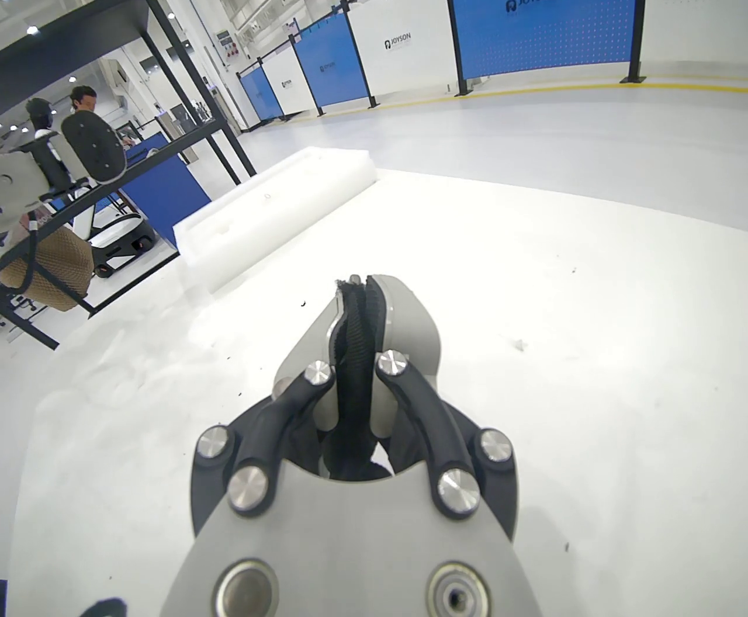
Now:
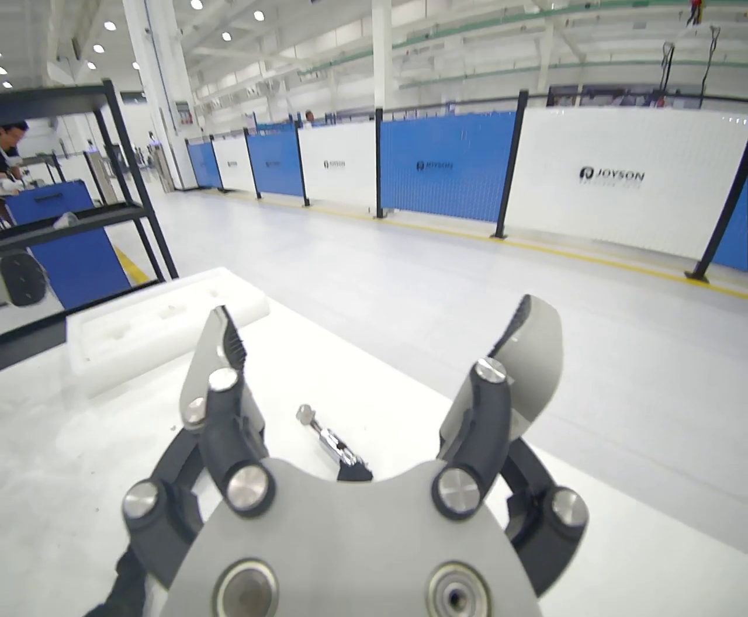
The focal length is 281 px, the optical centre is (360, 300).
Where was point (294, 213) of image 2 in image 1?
[361, 118]
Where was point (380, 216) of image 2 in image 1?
[463, 92]
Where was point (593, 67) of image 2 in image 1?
out of view
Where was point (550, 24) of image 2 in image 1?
out of view
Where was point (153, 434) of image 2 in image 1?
[282, 315]
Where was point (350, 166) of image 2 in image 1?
[417, 37]
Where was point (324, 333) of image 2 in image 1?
[452, 183]
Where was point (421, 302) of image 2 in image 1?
[534, 180]
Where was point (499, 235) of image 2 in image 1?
[633, 78]
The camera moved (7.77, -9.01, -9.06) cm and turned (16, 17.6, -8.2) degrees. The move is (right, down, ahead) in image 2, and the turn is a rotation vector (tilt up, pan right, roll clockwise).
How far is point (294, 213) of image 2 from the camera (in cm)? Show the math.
Match in image 1: (361, 118)
Lens distortion: small
With the camera's turn undone = (361, 118) rotated by (-16, -17.6, 8.2) degrees = (296, 207)
Shift in y = 207 - 213 = -6 px, too small to triangulate
Depth by eye ≈ 377.0 cm
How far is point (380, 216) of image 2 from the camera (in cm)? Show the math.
Match in image 1: (463, 92)
Lens distortion: too large to triangulate
Depth by eye ≈ 335.1 cm
